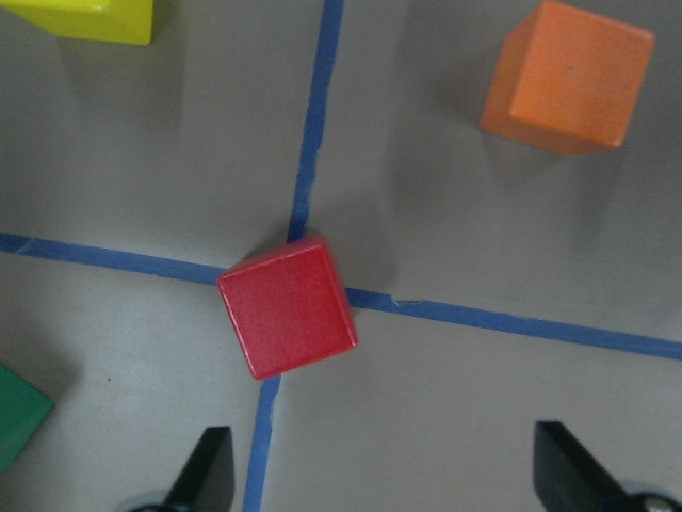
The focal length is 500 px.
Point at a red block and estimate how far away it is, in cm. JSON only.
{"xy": [285, 299], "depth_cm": 21.2}
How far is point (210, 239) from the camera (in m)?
0.258
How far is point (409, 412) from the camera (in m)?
0.271
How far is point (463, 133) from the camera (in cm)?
25.3
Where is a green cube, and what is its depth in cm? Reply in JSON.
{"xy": [25, 405], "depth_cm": 25.2}
